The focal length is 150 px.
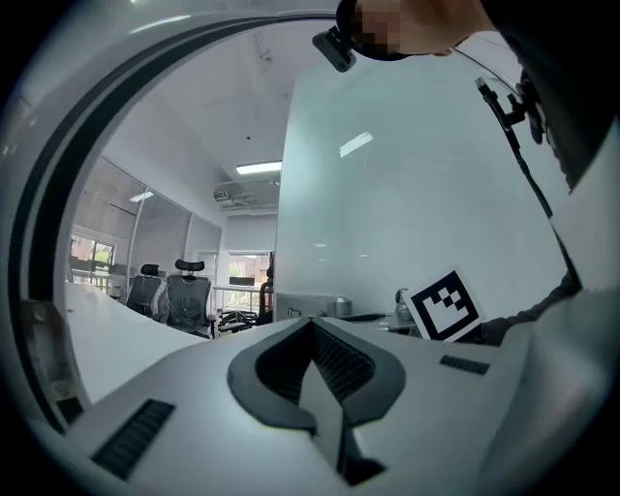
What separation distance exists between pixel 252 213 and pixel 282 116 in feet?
8.785

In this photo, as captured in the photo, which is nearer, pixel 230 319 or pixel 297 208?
pixel 297 208

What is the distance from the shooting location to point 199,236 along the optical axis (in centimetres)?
317.1

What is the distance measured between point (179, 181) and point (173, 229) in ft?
3.378

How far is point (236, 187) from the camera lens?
414.9 cm

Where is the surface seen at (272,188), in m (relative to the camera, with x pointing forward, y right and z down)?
(4.218, -1.155, -1.844)

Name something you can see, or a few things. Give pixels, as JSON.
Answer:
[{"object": "door", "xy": [408, 183]}]

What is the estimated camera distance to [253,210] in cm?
402.5

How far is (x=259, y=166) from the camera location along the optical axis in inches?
90.93

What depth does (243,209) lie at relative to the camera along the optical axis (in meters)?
4.029

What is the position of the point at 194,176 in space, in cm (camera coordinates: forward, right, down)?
(273.2, -275.6, -170.7)

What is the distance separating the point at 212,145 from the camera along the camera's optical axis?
2545mm

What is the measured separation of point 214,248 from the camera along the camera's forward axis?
12.424 ft

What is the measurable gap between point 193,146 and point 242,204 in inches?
81.29

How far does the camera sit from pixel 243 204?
4.083m

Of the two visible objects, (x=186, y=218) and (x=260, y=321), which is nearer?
(x=260, y=321)

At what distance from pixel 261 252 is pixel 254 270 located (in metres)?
0.618

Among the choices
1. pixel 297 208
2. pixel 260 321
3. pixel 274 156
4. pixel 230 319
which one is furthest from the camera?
pixel 274 156
